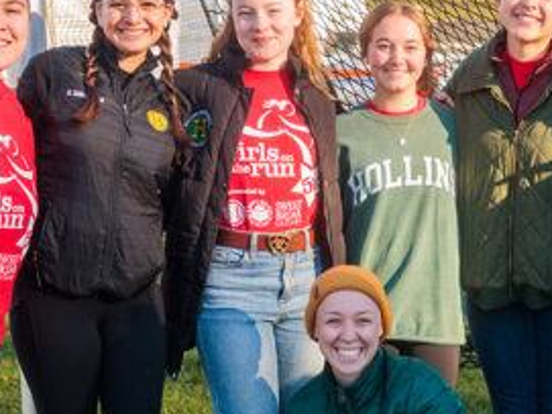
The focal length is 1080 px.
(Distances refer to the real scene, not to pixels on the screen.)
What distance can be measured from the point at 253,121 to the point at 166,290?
0.53m

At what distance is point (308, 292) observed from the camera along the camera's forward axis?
3048 mm

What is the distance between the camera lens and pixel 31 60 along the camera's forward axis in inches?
114

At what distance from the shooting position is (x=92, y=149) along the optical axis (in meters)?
2.77

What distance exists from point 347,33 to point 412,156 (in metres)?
1.46

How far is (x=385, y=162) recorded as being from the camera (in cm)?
308

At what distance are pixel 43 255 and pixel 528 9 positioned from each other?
1495 millimetres

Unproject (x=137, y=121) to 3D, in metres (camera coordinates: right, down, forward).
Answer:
(-0.35, -0.22, 2.85)

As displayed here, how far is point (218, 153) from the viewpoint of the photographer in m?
2.94

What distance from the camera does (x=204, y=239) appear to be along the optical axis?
2940 mm

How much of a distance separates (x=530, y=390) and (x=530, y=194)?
596 millimetres

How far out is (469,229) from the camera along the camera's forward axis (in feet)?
10.4

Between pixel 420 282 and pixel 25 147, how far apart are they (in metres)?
1.14

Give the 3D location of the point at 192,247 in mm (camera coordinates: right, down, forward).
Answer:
(-223, 111, 2944)

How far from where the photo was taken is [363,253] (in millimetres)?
3095

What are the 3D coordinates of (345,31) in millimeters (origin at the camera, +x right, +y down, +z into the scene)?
(285, -710, 4422)

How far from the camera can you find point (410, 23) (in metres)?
3.08

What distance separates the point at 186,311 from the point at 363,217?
57cm
